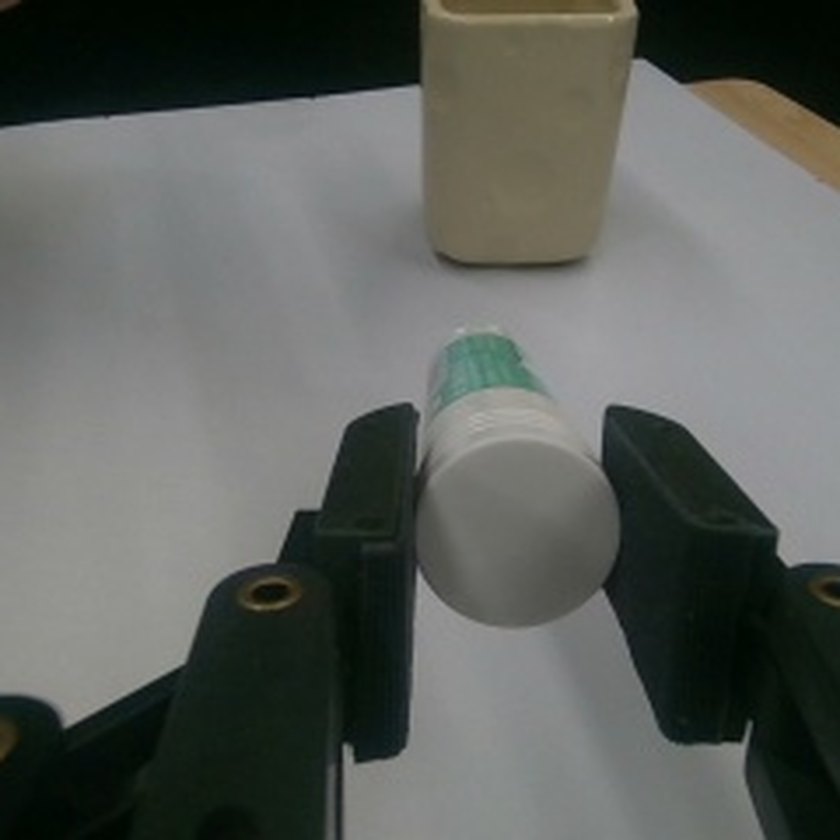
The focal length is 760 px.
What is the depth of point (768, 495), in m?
0.255
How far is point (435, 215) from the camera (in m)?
0.337
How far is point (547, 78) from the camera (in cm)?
28.9
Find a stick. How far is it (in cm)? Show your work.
Location: (509, 488)
Opposite edges: (421, 479), (603, 479)
Size in the image = 603 - 421 = 182 px
Real size: about 2.0 cm
Depth = focal length * real size / size in the image = 760 * 2.0 / 182 = 8.4 cm
